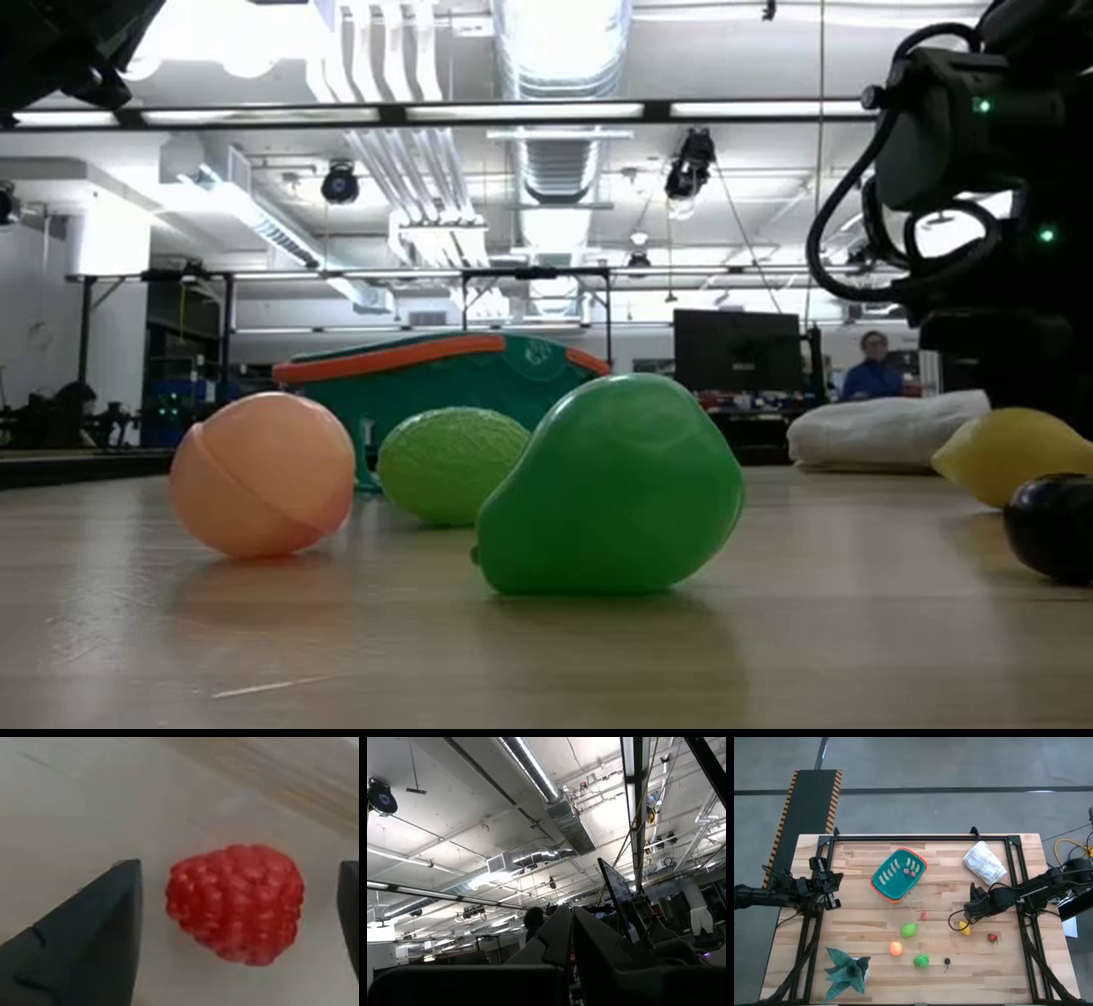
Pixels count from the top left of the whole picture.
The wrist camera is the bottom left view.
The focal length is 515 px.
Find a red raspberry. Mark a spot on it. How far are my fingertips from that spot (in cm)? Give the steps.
Where the fingertips would meet: pixel (256, 885), depth ≈ 10.9 cm
Red raspberry: pixel (238, 901), depth ≈ 10.0 cm
Ahead = object depth - fingertip depth = 10.0 - 10.9 = -0.9 cm
Right of the fingertips ≈ -0.4 cm
Down from the fingertips ≈ 0.2 cm
Straight-line distance = sqrt(ahead^2 + right^2 + down^2) = sqrt((-0.9)^2 + (-0.4)^2 + 0.2^2) = 1.0 cm
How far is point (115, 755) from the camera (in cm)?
10.6
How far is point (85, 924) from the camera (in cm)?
7.5
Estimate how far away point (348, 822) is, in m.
0.11
